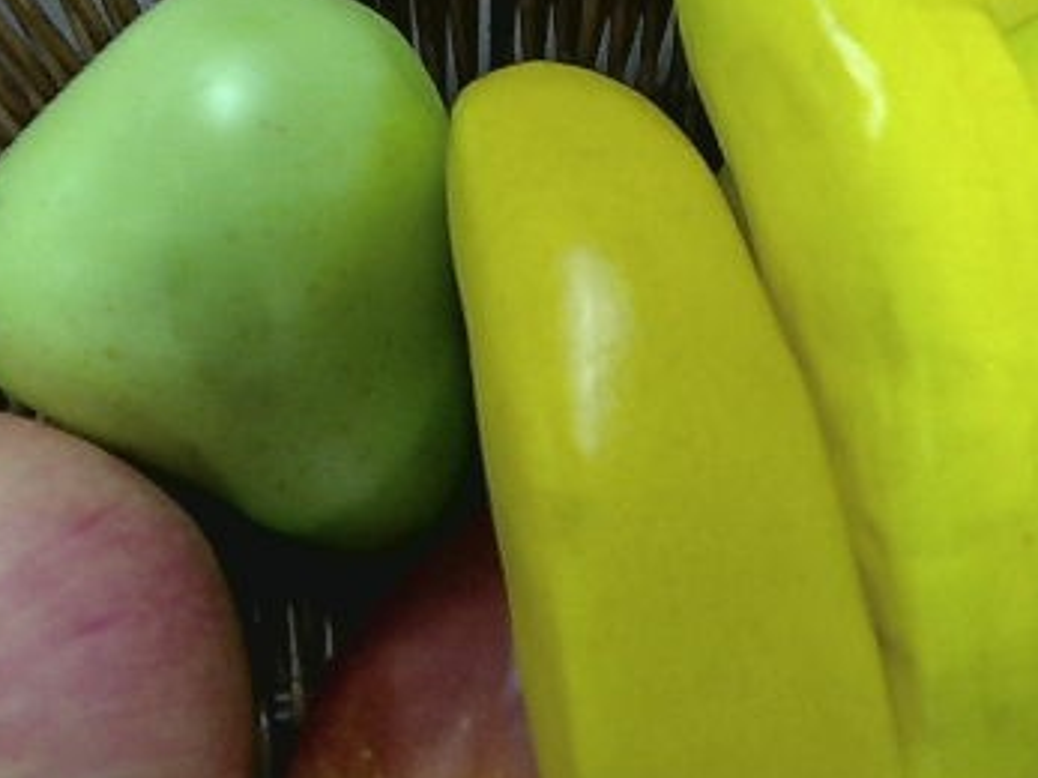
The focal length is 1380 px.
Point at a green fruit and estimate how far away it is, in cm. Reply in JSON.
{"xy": [204, 273], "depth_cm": 17.5}
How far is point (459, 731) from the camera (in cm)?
17.3
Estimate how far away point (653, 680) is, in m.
0.136
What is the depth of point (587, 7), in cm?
24.2
